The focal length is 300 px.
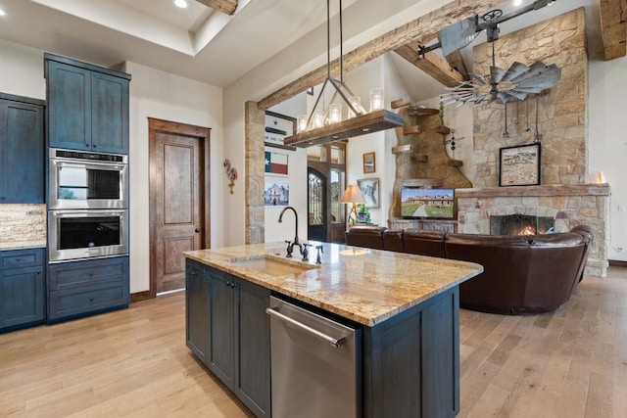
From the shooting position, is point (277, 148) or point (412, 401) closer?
point (412, 401)

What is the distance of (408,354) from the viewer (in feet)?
4.49

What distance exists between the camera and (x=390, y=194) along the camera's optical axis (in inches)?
306

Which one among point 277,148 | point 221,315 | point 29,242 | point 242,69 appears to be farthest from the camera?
point 277,148

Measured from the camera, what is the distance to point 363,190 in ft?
26.0

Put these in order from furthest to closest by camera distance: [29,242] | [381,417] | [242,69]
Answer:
[242,69], [29,242], [381,417]

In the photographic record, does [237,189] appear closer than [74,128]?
No

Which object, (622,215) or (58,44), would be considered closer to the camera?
(58,44)

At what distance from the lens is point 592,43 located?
5.76m

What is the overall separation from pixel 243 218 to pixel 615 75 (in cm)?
746

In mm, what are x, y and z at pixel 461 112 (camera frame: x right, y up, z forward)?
(3922, 2563, 7934)

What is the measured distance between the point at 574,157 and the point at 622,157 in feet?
4.13

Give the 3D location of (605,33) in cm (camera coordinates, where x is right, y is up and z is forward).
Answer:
(449, 269, 461)

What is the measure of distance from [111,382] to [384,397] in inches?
82.9

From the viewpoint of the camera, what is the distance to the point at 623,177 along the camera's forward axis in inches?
224

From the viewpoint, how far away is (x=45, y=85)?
3.45 meters

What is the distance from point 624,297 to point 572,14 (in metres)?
4.86

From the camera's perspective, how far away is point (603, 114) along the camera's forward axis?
5.88m

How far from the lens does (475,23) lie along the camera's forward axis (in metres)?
4.34

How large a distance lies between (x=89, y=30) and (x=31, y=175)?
5.68ft

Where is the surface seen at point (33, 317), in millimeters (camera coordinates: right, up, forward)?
(-2989, -1162, 3209)

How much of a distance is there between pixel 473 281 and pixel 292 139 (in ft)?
8.82

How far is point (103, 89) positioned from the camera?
3559 millimetres
